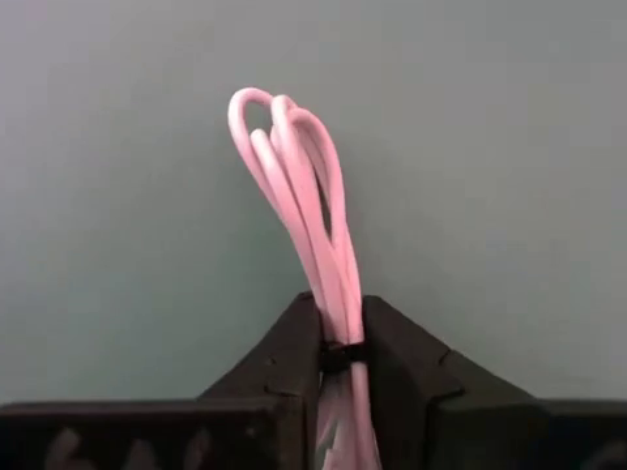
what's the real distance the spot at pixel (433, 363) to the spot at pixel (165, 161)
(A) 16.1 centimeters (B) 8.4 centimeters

(B)

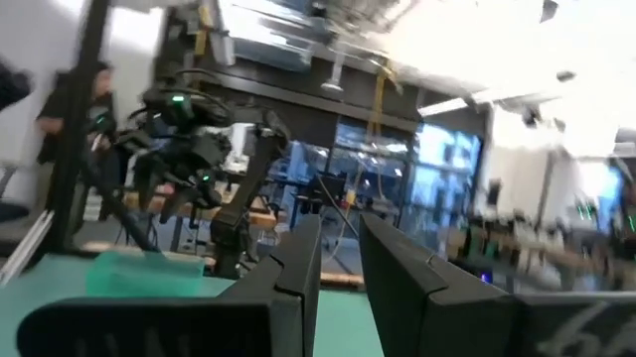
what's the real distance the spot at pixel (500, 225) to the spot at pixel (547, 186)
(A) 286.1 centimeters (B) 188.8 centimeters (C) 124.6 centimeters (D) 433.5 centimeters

(C)

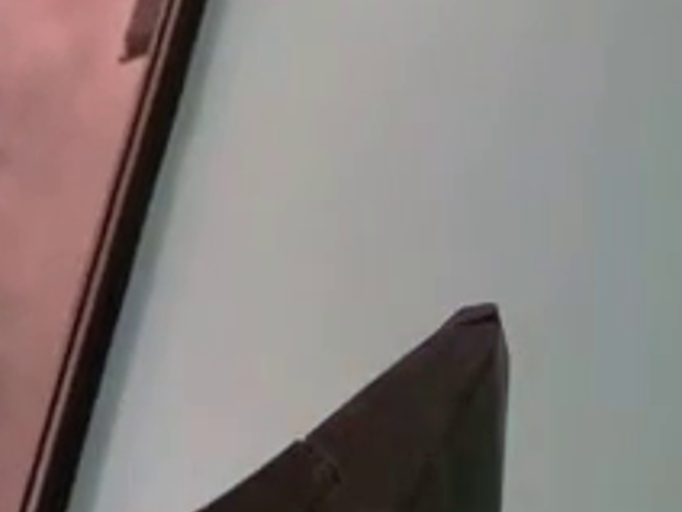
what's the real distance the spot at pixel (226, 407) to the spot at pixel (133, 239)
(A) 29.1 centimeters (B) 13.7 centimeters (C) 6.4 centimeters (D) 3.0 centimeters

(B)

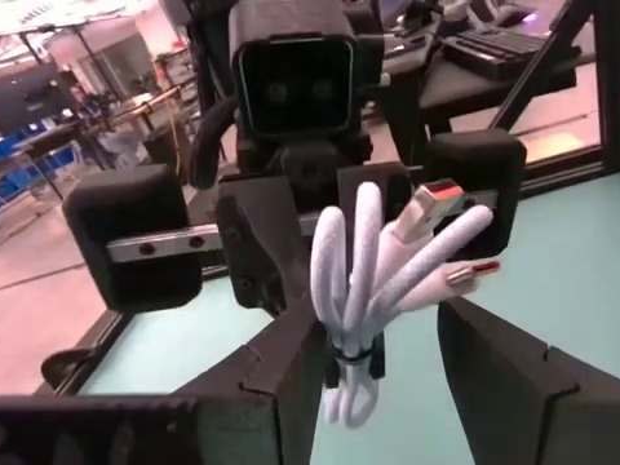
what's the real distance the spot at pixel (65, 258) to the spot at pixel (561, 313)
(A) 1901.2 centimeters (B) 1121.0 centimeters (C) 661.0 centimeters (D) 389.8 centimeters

(D)

